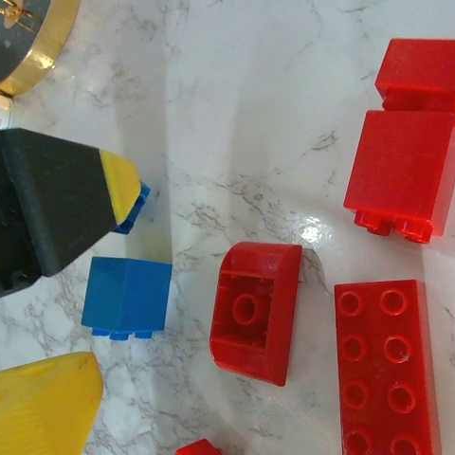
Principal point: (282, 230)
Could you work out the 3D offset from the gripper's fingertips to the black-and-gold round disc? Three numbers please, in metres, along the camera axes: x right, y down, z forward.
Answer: (-0.240, -0.219, 0.249)
